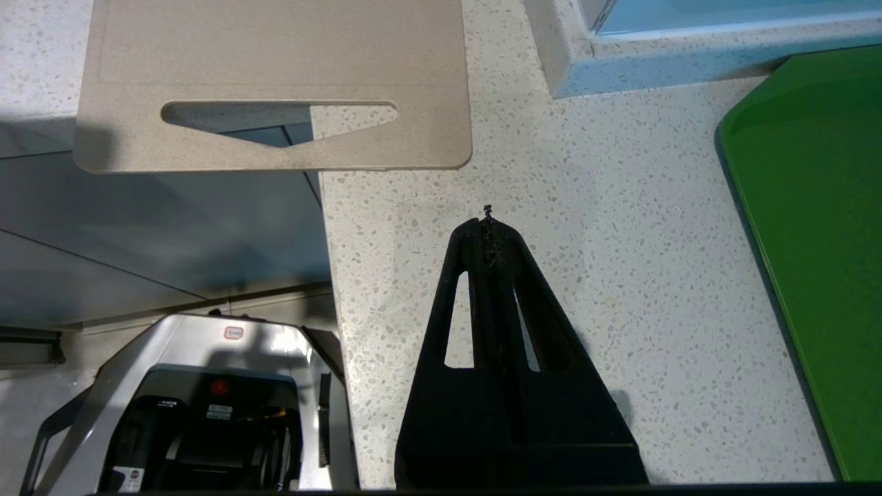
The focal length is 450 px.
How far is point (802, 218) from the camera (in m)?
0.317
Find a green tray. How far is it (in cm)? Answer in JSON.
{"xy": [801, 131], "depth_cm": 33.4}
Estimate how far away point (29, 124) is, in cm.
28.3
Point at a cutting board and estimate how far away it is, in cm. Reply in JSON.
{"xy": [311, 52], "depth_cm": 30.7}
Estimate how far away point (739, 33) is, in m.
0.296
